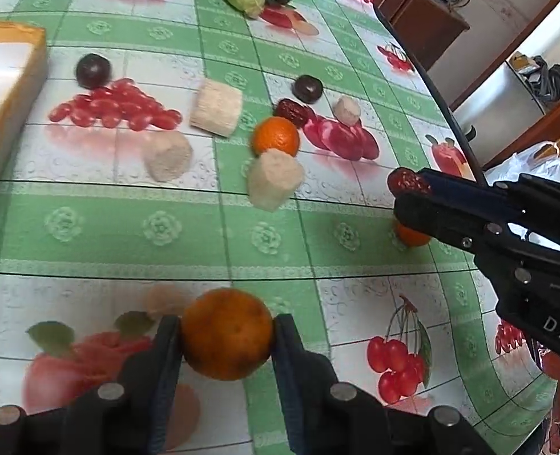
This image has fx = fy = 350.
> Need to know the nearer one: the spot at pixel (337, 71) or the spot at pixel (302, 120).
spot at pixel (302, 120)
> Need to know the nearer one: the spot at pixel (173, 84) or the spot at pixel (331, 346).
spot at pixel (331, 346)
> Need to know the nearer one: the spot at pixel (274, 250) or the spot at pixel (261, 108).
spot at pixel (274, 250)
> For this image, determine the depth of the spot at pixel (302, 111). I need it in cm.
27.9
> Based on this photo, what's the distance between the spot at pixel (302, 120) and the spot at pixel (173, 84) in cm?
10.9
